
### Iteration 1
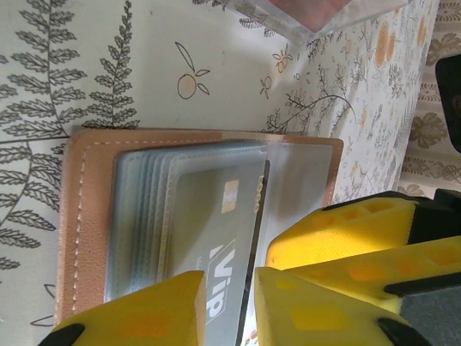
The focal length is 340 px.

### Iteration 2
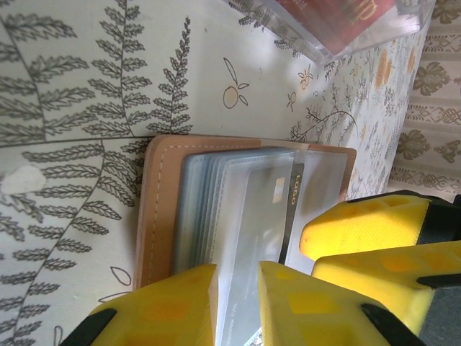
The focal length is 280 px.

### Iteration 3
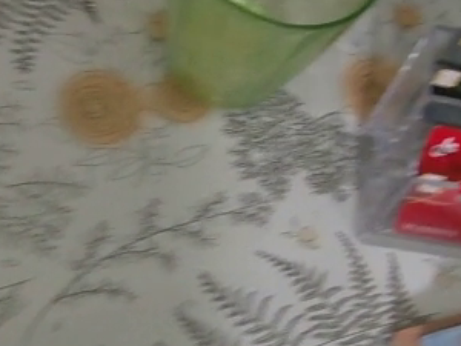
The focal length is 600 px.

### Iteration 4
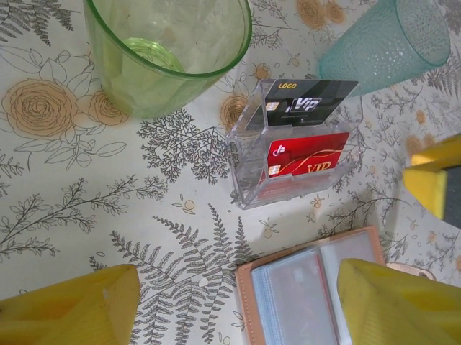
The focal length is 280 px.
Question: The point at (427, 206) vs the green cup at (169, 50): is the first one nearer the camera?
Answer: yes

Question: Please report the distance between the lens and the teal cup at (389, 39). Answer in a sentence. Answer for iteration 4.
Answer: It's roughly 22.1 centimeters from the lens.

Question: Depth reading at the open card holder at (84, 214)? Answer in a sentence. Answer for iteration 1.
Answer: The open card holder at (84, 214) sits about 7.9 centimeters away.

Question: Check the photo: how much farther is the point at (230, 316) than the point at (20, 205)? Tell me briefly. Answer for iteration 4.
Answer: Estimated 4.7 centimeters.

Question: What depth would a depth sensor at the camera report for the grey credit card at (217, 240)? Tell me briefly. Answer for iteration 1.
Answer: 11.5 centimeters from the camera.

